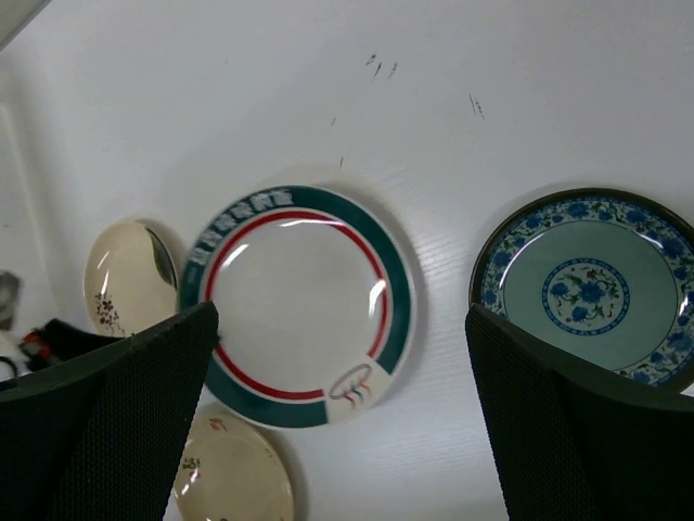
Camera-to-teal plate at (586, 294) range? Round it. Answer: 29 centimetres
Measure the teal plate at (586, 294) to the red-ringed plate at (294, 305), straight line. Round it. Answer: 24 centimetres
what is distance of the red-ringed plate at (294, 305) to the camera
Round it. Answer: 39 centimetres
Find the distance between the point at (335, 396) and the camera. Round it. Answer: 37 centimetres
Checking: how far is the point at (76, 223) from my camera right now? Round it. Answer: 52 centimetres
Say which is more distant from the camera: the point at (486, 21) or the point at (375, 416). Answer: the point at (375, 416)
